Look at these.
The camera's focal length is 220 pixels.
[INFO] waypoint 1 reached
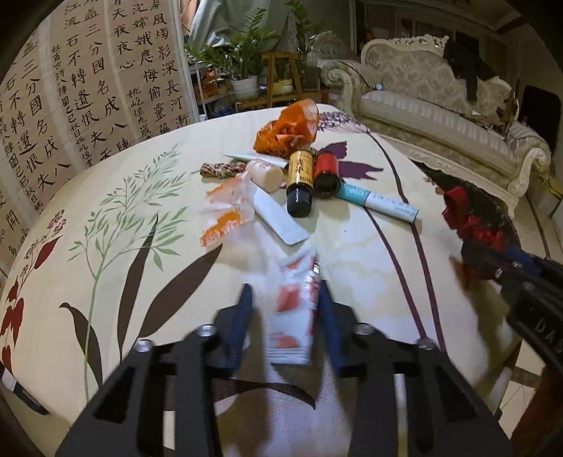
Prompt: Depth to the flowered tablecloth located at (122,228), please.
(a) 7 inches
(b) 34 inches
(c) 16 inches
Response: (a)

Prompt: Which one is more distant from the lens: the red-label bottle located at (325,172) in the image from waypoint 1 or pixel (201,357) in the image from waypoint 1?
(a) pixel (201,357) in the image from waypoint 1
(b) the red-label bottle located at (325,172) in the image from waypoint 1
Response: (b)

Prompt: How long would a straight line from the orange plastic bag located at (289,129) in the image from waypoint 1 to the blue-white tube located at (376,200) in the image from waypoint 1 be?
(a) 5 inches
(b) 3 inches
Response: (a)

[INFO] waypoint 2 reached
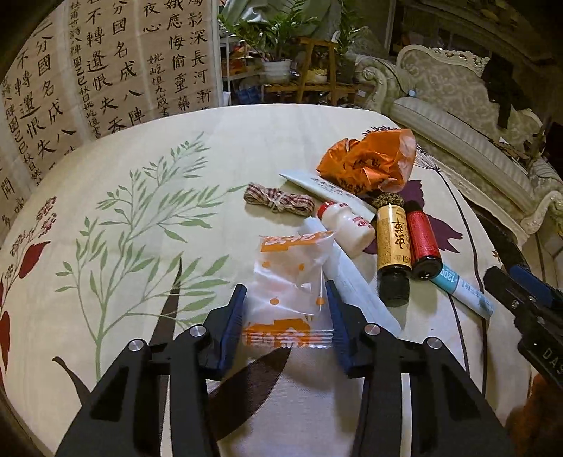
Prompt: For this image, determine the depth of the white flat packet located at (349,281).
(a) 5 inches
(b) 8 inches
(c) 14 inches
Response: (a)

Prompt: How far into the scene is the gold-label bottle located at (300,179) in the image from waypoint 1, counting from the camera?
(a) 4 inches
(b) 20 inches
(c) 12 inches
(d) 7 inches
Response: (d)

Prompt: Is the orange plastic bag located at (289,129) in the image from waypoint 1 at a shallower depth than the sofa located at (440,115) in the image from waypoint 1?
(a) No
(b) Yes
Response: (b)

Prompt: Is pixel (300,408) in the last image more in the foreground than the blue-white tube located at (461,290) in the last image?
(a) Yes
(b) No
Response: (a)

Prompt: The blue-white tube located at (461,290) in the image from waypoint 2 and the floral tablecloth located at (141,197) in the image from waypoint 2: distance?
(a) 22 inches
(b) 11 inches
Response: (b)

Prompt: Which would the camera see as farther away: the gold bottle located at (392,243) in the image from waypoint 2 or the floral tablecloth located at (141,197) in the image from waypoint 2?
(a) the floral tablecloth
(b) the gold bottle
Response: (a)

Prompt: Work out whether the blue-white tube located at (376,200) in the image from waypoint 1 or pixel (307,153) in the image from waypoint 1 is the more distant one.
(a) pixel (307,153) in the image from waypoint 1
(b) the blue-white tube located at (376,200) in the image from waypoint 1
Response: (a)

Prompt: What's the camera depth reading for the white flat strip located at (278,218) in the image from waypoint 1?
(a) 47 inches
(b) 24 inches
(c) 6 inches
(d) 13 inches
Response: (c)

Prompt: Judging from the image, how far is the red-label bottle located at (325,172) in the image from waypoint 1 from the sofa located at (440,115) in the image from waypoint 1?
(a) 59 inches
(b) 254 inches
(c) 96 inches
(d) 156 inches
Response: (a)

